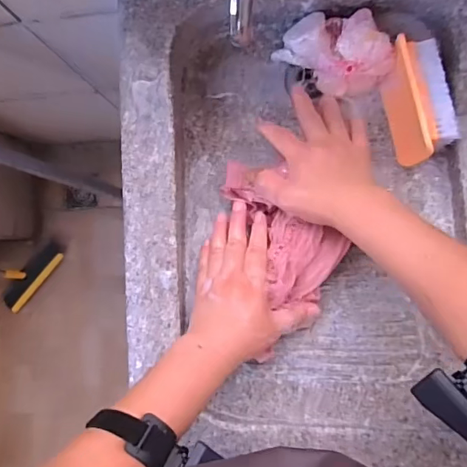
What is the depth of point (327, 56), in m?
0.525
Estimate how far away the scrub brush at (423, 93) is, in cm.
52.2
